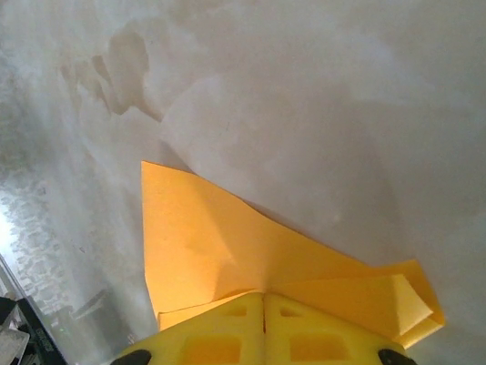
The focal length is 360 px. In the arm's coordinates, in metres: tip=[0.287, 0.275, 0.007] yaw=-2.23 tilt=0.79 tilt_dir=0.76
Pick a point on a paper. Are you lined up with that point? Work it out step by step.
Paper: at (212, 249)
Where the gripper would land if lowered vertically: (268, 309)
Error right in the picture ~ -0.021 m
Error up in the picture ~ 0.010 m
Picture right, in the arm's axes = (cos(yaw), sin(yaw)) = (cos(-2.23), sin(-2.23)) = (-0.612, -0.790)
Picture up, in the arm's axes = (-sin(yaw), cos(yaw)) = (0.790, -0.612)
Move = error right * picture right + error up * picture up = -0.021 * (-0.612, -0.790) + 0.010 * (0.790, -0.612) = (0.021, 0.010) m
New position = tip + move = (0.287, 0.275) + (0.021, 0.010) = (0.308, 0.285) m
Distance to move = sqrt(0.021**2 + 0.010**2) = 0.023 m
Lined up (within 0.02 m)? 0.023 >= 0.02, so no
